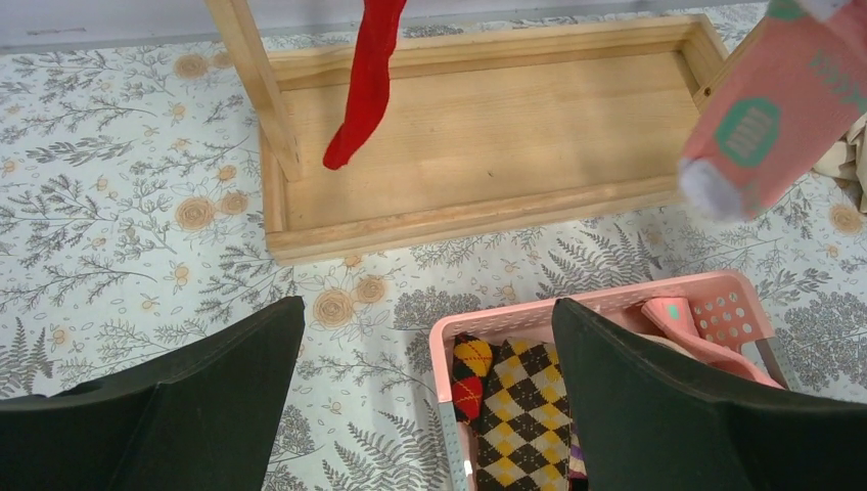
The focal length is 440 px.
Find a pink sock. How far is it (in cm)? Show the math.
Pixel: (789, 99)
Edges: (731, 73), (838, 139)
Size in the image = √((838 − 731)² + (139 − 73)²) = 126 px
True size ≈ 8.0 cm
Depth = focal length × true size ÷ size in the image = 440 × 8.0 ÷ 126 = 27.9 cm
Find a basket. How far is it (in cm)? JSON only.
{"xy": [730, 316], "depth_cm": 40.7}
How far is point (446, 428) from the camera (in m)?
0.33
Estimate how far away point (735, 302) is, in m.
0.40
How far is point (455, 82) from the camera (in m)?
0.55
